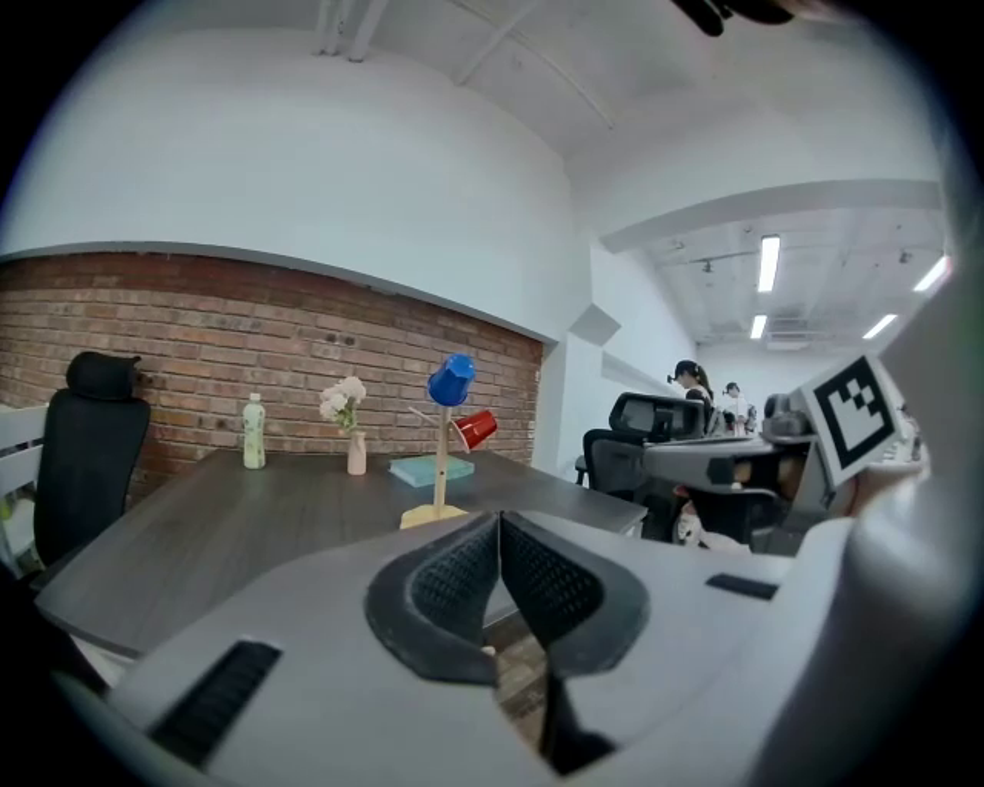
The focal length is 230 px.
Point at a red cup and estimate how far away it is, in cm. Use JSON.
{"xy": [477, 428], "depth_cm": 44.1}
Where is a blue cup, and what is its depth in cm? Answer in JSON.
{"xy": [449, 383], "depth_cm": 36.5}
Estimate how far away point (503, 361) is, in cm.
126.8
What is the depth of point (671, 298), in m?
2.981
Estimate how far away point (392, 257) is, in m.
0.766
